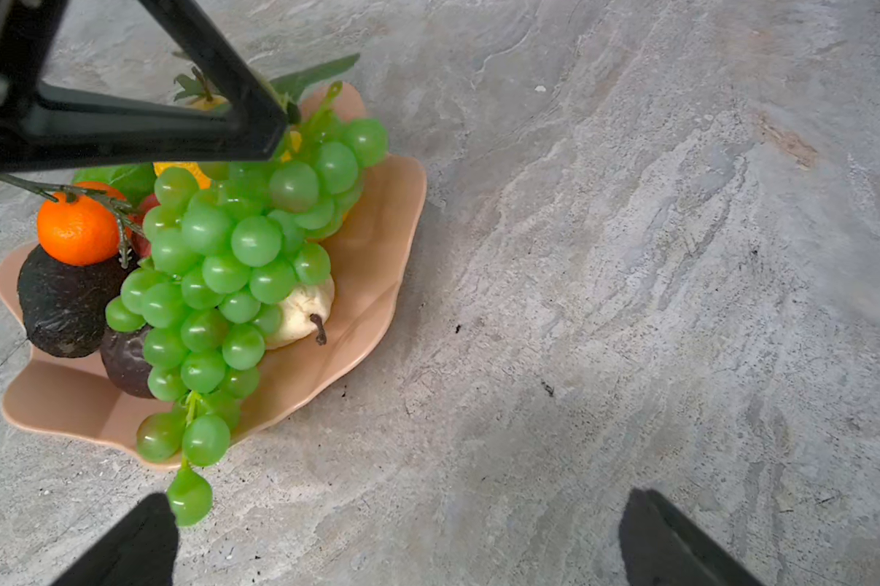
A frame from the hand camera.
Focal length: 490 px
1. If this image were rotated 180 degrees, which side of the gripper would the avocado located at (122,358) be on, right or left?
Right
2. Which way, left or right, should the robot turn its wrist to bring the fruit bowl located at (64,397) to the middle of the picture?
Left
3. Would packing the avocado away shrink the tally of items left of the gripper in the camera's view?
Yes
